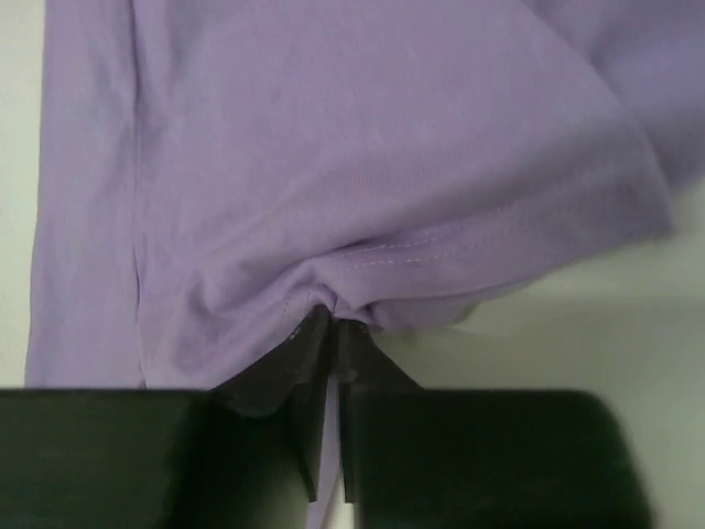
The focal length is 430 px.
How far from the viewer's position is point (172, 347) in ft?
0.627

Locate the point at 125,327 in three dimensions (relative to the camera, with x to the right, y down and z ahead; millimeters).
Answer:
(-118, 29, 222)

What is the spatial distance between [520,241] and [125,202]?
6.96 inches

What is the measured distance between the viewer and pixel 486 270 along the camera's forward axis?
11.8 cm

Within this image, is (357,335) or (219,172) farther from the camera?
(219,172)

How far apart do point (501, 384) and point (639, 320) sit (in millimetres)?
41

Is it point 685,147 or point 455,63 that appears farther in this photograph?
point 455,63

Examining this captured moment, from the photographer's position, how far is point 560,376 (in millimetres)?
119

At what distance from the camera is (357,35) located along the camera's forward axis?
12.6 cm

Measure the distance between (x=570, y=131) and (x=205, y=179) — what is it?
0.129 m

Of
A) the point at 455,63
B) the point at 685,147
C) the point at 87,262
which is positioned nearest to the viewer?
the point at 685,147

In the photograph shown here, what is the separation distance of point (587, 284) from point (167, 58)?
0.544ft

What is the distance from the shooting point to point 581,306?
0.113 metres

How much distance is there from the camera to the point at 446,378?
0.136 metres

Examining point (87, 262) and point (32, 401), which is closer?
point (32, 401)

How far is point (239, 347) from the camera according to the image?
173 mm

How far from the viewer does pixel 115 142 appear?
19.3 centimetres

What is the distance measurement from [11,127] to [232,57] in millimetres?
178

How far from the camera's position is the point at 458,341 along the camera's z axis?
0.132 meters

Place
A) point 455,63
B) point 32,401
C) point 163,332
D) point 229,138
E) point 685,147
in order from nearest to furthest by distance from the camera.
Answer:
point 32,401
point 685,147
point 455,63
point 229,138
point 163,332

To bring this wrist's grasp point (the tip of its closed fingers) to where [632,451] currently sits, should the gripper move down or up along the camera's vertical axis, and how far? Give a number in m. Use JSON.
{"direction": "down", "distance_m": 0.031}

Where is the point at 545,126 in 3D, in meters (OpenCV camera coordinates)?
(0.047, -0.035, 0.103)

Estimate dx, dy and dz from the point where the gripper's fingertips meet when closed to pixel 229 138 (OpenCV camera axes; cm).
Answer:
(-3.9, -6.5, 0.9)

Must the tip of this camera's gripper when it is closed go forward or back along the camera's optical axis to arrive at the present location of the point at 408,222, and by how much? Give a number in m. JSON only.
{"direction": "back", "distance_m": 0.023}

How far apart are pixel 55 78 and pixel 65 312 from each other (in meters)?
0.128

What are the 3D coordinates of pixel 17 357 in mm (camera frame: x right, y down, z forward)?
(-242, 62, 307)

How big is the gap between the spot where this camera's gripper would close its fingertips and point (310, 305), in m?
0.010
